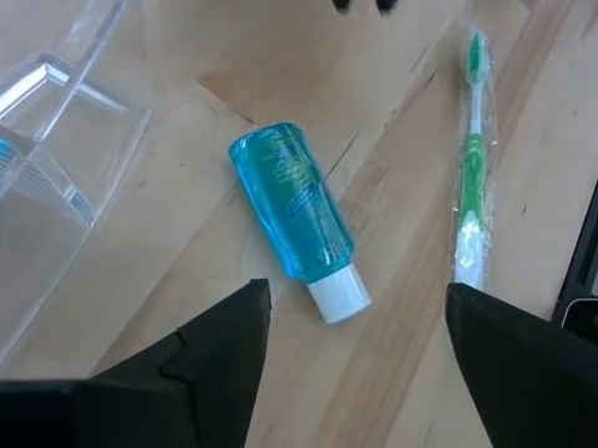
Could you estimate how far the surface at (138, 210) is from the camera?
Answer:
Around 6.9 inches.
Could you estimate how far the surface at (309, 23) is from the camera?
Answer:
Around 8.7 inches.
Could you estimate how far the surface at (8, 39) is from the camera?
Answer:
Around 6.9 inches.
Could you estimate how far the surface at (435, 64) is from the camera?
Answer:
Around 9.4 inches.
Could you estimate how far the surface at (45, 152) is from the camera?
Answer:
Around 6.7 inches.
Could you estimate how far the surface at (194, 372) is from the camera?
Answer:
Around 2.4 inches.
